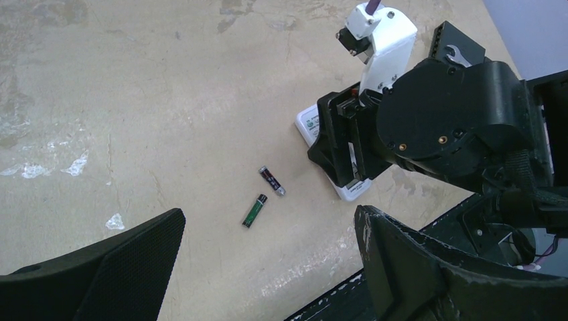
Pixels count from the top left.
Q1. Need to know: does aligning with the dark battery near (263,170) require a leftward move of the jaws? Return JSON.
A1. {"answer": true}

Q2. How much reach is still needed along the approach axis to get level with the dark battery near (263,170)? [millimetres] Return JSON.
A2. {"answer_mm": 148}

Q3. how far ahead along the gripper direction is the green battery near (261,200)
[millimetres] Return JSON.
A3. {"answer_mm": 115}

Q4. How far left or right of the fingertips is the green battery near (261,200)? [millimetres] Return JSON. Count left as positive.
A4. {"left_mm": 24}

